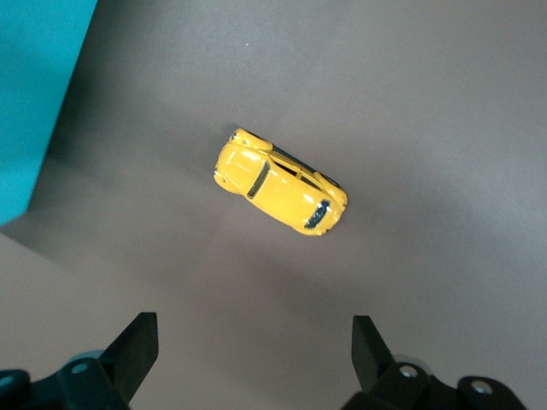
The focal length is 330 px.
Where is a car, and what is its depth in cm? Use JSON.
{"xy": [280, 181], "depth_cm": 23.6}
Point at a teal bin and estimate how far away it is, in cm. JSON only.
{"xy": [30, 95], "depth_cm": 22.8}
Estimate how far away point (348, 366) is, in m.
0.315
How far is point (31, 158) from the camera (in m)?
0.266
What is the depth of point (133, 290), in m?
0.314
